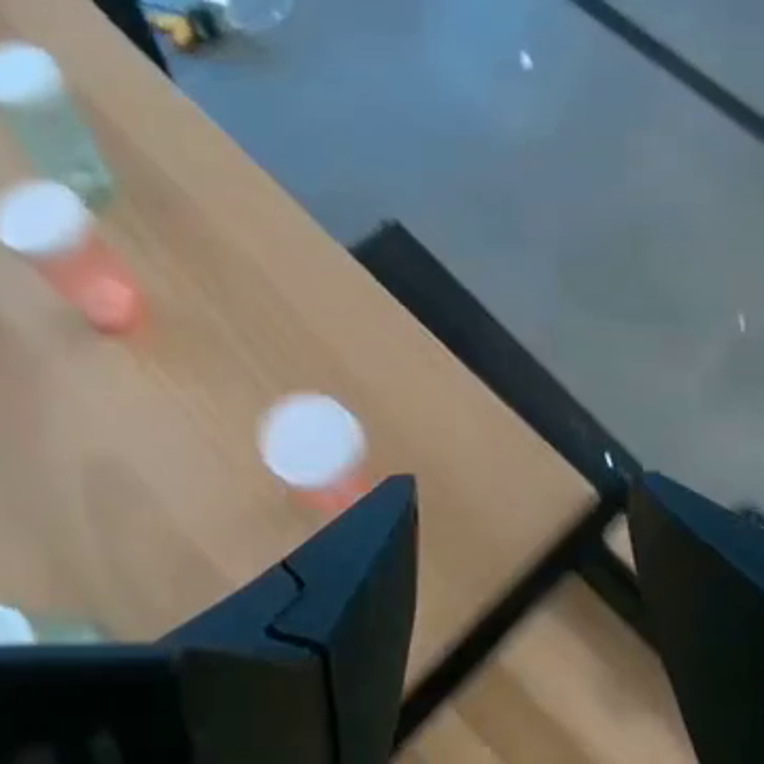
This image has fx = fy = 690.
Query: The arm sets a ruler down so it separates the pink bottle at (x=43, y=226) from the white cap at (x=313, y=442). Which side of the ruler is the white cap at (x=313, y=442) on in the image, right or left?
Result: right
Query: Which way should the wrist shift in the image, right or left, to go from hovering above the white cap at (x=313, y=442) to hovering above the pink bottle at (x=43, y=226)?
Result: left
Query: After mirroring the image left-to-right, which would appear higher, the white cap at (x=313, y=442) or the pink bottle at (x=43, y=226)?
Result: the pink bottle
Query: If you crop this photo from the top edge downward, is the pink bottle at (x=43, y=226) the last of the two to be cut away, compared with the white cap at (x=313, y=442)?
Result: no
